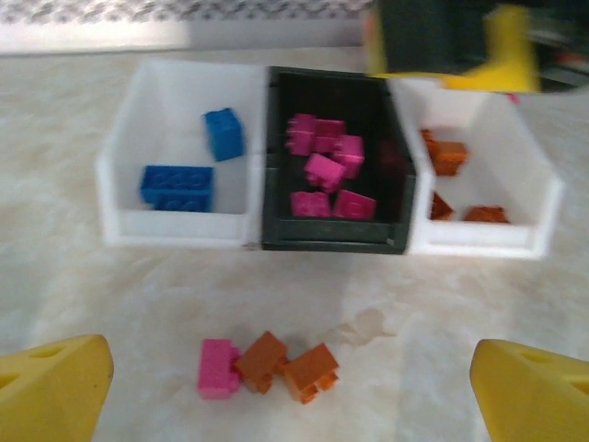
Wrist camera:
Operator: When swapping the pink brick seen at (217, 382) and the orange lego seen at (311, 370), which object travels toward the right of the frame: the pink brick seen at (217, 382) or the orange lego seen at (311, 370)?
1: the orange lego
2: the pink brick
Robot: 2
Operator: To swap the pink brick seen at (217, 382) and the orange lego seen at (311, 370), which way should someone at the camera slide the pink brick seen at (217, 382), right or left?
1: right
2: left
Robot: 1
